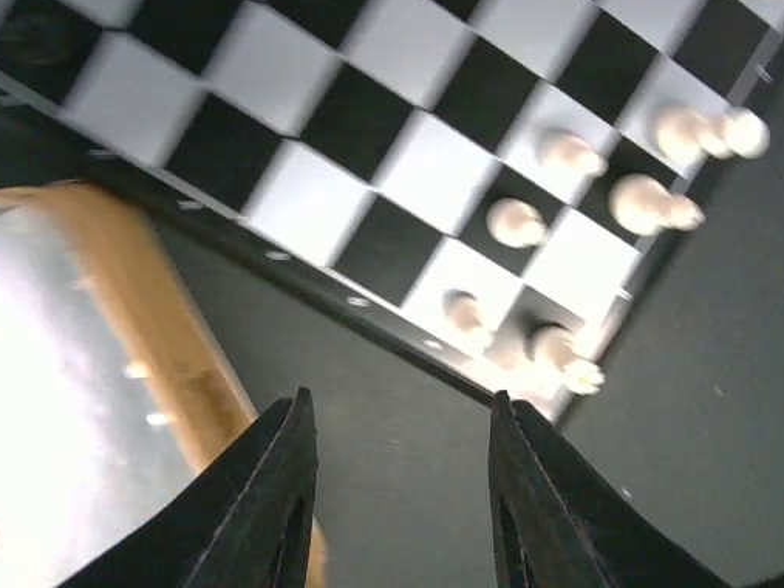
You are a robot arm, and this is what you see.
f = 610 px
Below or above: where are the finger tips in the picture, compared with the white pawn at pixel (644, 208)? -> below
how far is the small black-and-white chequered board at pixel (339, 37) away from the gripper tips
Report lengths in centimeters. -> 14.0 centimeters
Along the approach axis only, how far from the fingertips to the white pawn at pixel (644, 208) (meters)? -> 0.117 meters
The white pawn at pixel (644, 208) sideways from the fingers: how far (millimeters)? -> right: 80 millimeters
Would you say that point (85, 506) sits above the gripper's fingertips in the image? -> no
